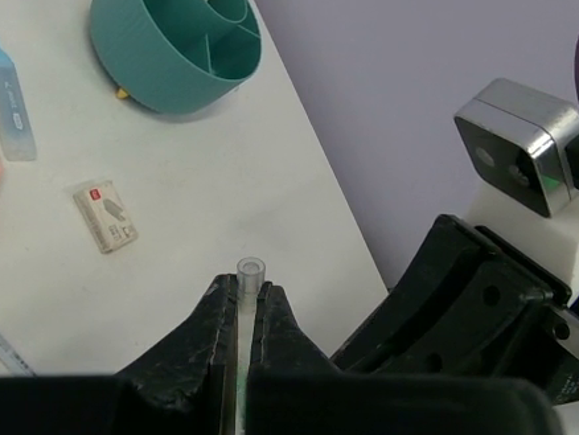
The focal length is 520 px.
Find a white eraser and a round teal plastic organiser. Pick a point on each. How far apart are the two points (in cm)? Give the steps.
White eraser: at (102, 208), depth ≈ 42.0 cm
Round teal plastic organiser: at (140, 7), depth ≈ 41.0 cm
Difference across the image ≈ 16.3 cm
Depth difference = 42.0 − 41.0 = 1.0 cm
Total distance = √(difference across the image² + depth difference²) = √(16.3² + 1.0²) = 16.3 cm
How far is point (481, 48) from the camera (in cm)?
62.3
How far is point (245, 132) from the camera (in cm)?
61.0
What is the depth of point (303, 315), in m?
0.592
